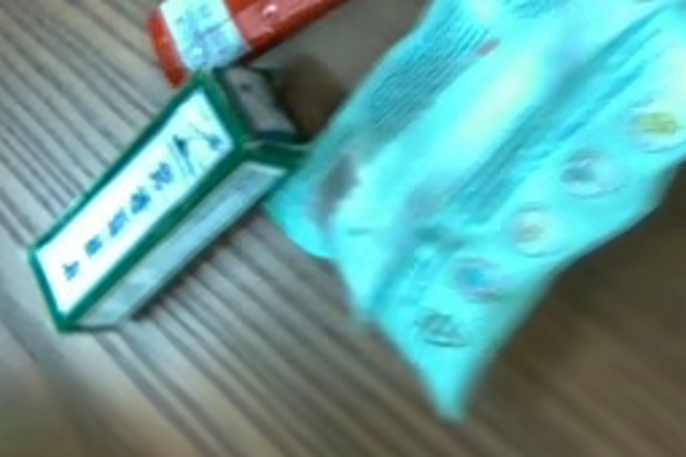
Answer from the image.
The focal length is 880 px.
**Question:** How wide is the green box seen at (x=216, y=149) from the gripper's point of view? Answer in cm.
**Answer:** About 3.7 centimeters across.

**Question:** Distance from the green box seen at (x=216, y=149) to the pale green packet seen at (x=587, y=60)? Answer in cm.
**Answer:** I'd say 10.2 centimeters.

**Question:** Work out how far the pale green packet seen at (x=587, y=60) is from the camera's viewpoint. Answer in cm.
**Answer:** 18.8 centimeters, roughly.

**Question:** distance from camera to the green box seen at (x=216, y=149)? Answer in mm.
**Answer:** 240 millimeters, roughly.

